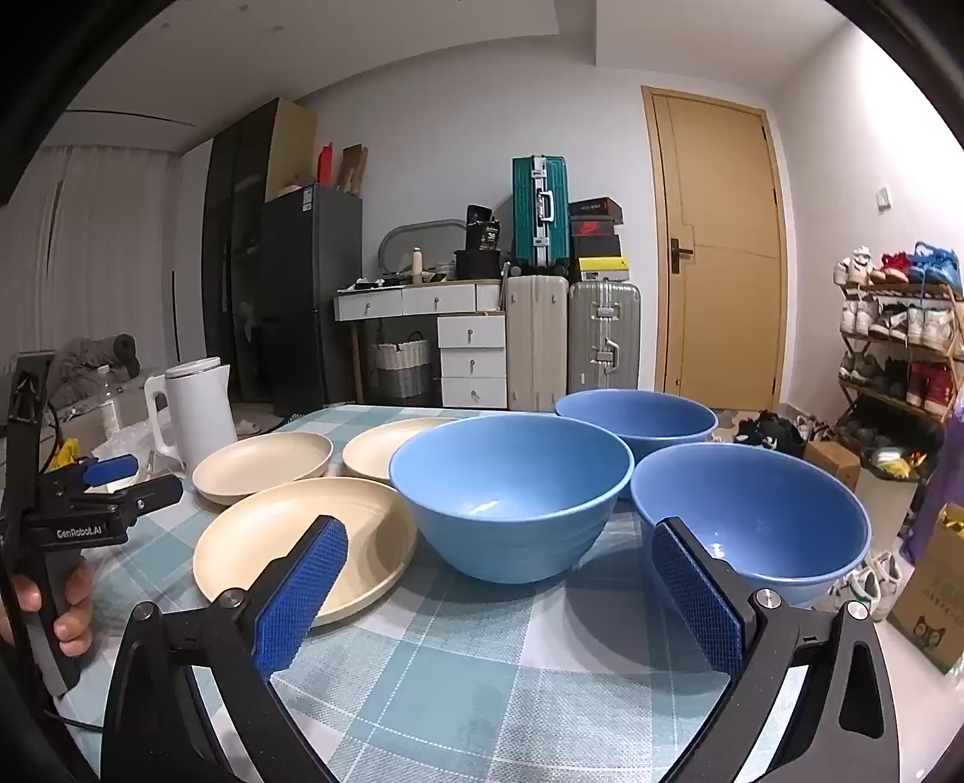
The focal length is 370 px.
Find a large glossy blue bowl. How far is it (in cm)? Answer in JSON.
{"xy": [513, 496], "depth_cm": 31.5}
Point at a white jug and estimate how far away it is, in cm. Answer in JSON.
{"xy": [196, 387], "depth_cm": 53.7}
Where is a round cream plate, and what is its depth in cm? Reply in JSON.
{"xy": [249, 466], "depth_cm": 41.6}
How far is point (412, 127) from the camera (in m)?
1.891
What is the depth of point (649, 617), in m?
0.196
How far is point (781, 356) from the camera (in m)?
1.906
